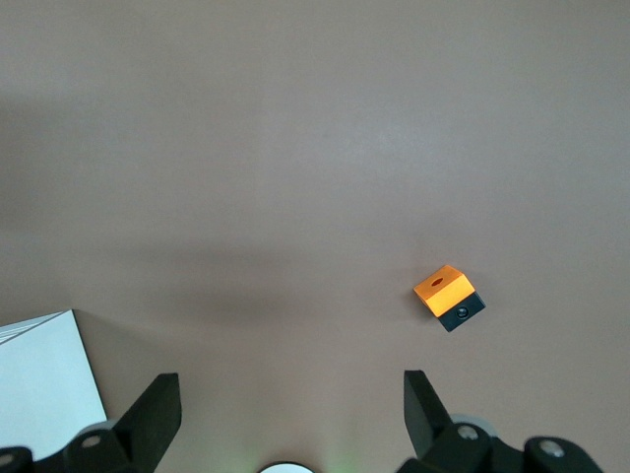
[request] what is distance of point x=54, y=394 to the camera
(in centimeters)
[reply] Approximately 56.6 cm
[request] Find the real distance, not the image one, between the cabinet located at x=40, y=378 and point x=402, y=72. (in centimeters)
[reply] Approximately 71.4 cm
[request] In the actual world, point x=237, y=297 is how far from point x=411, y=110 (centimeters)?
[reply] Approximately 42.1 cm
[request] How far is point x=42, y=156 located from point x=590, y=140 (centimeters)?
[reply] Approximately 89.5 cm
